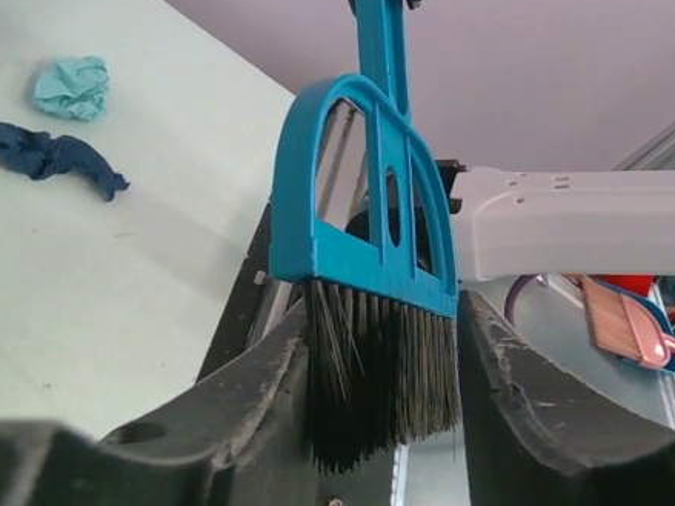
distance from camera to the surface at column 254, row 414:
8.1 cm
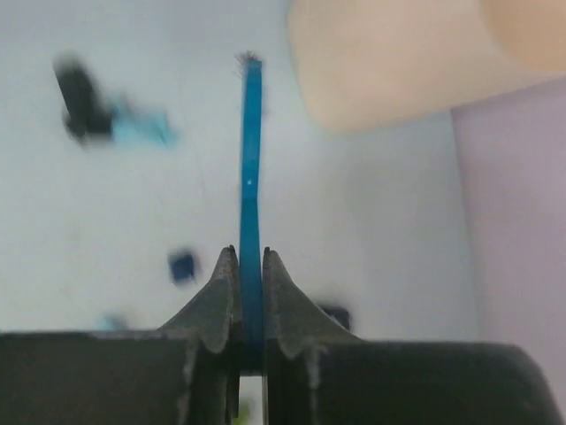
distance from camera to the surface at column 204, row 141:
43.0 cm
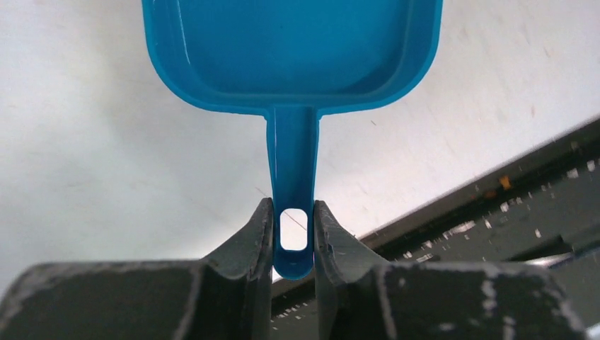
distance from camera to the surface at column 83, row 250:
24.4 cm
